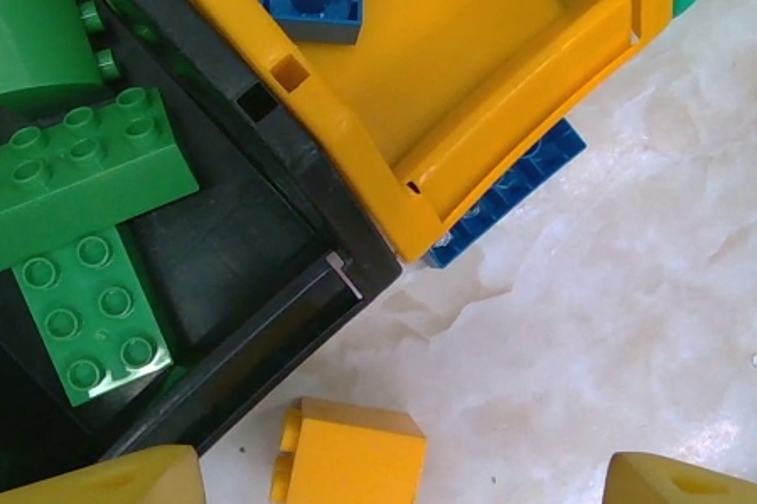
To push the yellow brick seen at (354,466) toward the blue brick seen at (508,189), should I put my hand on the left or right side of the yellow brick seen at (354,466), as seen from the camera?
[1] left
[2] right

1

Which way should a wrist camera swing, right or left, to re-center its view from the yellow brick seen at (354,466) to the blue brick seen at (508,189)?
[1] left
[2] right

2

Taking image rows numbered from the bottom, is the row of the yellow brick seen at (354,466) minus the row of the blue brick seen at (508,189) negative or positive?
[1] negative
[2] positive

1

Rotate this image 180 degrees: would the yellow brick seen at (354,466) then appear higher than the blue brick seen at (508,189)?
[1] no
[2] yes

2

